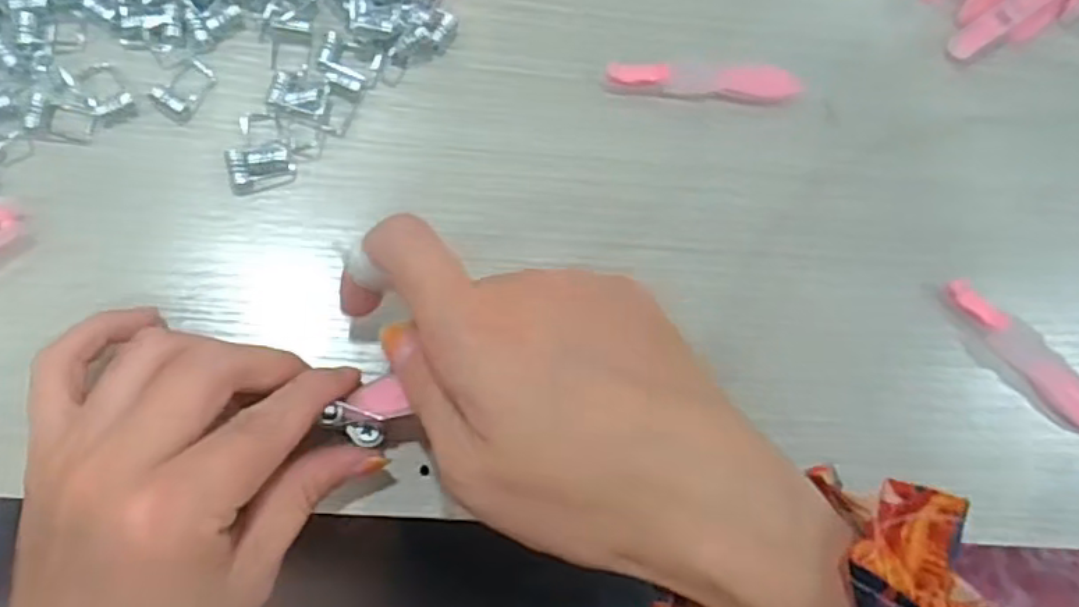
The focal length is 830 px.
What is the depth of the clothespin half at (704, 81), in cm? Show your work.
Opposite edges: (605, 82), (801, 85)
Real size ≈ 7.6 cm
Size in the image = √((801 − 605)² + (85 − 82)²) = 196 px
Depth = focal length × real size ÷ size in the image = 830 × 7.6 ÷ 196 = 32.2 cm
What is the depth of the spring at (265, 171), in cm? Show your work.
Opposite edges: (227, 174), (297, 160)
Real size ≈ 2.6 cm
Size in the image = √((297 − 227)² + (174 − 160)²) = 71 px
Depth = focal length × real size ÷ size in the image = 830 × 2.6 ÷ 71 = 30.4 cm
